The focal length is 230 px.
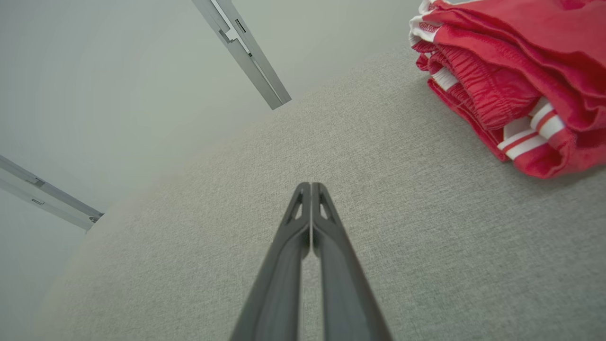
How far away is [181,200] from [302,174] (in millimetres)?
223

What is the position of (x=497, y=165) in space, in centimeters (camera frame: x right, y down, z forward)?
(14.4, -0.3, 16.9)

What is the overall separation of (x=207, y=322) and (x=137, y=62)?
0.729m

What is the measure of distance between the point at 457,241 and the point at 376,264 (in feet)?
0.182

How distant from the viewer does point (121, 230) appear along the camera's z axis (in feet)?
1.384

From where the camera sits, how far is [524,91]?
0.137 m

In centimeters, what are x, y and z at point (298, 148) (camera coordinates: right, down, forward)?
(-0.6, -2.6, 30.1)

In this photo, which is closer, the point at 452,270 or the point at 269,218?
the point at 452,270

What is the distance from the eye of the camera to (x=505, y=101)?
14.4 cm

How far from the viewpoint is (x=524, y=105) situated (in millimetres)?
138

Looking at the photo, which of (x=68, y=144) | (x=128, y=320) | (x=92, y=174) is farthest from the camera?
(x=92, y=174)

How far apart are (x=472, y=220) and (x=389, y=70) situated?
24.3cm

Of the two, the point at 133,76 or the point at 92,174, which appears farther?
the point at 92,174

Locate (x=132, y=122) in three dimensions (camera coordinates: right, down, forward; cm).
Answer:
(-56.7, -15.6, 77.0)

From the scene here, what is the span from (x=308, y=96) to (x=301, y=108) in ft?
0.121

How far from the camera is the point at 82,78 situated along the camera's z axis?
2.176ft

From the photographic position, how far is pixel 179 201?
14.62 inches

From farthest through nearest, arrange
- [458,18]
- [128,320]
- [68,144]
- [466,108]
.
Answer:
[68,144] → [128,320] → [466,108] → [458,18]

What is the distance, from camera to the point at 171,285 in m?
0.258

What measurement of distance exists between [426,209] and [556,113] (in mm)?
94

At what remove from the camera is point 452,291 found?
139 mm

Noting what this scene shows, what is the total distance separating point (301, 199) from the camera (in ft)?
0.310

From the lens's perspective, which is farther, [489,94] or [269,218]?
[269,218]
